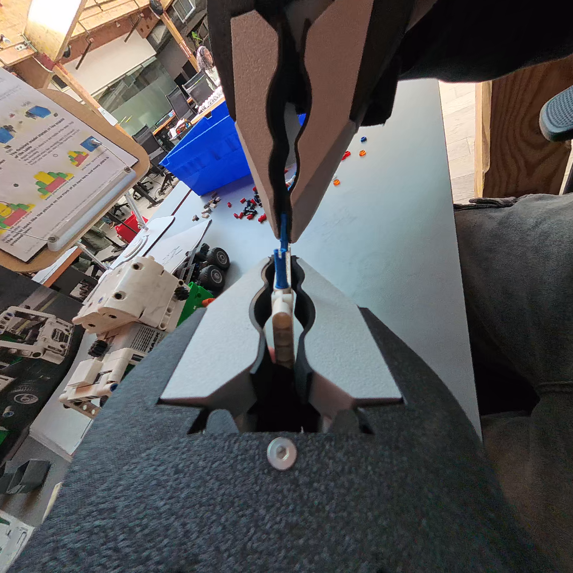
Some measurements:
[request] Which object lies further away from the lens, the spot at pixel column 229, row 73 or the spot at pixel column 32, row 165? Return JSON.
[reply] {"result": "spot at pixel column 32, row 165"}
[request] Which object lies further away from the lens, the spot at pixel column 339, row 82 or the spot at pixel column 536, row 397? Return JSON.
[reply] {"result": "spot at pixel column 536, row 397"}
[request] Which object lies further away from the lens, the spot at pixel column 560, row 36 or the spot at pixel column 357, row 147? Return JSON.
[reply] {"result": "spot at pixel column 357, row 147"}
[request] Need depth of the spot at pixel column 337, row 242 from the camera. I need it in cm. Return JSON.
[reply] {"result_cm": 23.6}
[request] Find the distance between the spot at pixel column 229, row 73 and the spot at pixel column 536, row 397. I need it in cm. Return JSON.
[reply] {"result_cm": 43.2}
